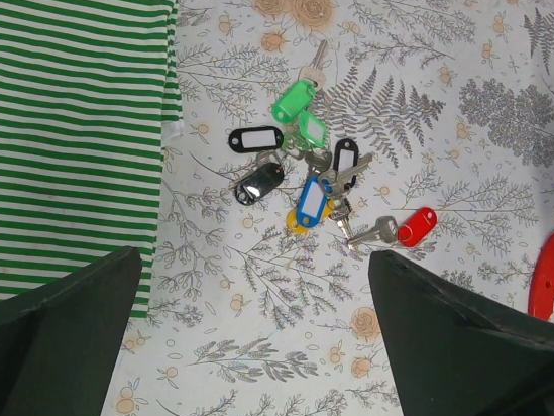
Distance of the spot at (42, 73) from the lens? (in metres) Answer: Approximately 0.298 m
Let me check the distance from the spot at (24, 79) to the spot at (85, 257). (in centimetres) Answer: Approximately 14.7 cm
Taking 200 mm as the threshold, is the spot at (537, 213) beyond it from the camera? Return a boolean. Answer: True
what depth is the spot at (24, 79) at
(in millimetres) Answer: Approximately 294 mm
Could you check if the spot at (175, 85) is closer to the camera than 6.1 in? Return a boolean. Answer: False
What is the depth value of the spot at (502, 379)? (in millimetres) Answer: Approximately 72 mm
